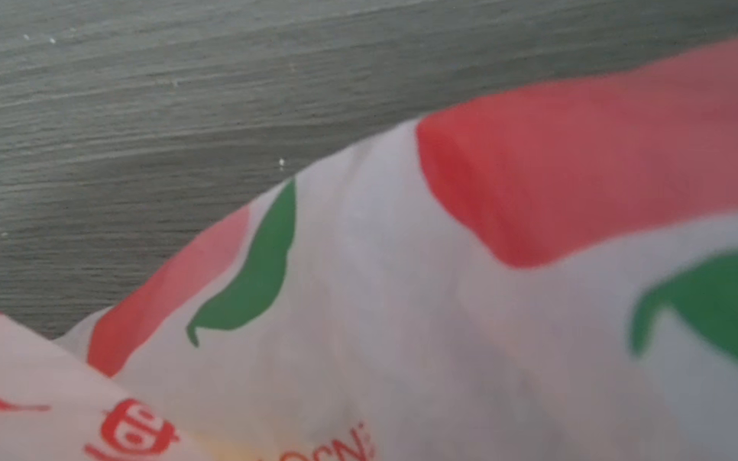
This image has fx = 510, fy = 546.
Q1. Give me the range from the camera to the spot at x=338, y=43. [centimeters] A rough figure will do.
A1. ~20 centimeters

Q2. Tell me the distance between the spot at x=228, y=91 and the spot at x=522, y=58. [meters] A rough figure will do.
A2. ~0.10 meters

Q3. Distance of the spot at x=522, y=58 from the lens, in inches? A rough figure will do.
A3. ~8 inches

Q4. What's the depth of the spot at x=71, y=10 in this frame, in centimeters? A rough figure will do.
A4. ~21 centimeters

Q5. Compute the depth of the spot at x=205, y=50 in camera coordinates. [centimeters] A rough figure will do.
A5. ~20 centimeters

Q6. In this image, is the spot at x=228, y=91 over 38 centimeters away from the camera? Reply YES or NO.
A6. NO

